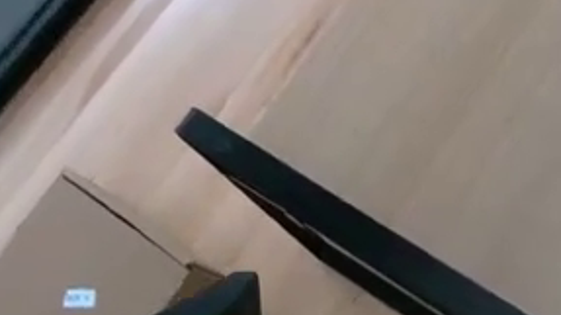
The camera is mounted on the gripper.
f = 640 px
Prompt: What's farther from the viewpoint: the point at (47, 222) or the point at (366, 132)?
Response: The point at (47, 222).

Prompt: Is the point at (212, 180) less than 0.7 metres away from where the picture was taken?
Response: Yes.

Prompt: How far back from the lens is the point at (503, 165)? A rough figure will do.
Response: 0.21 metres.

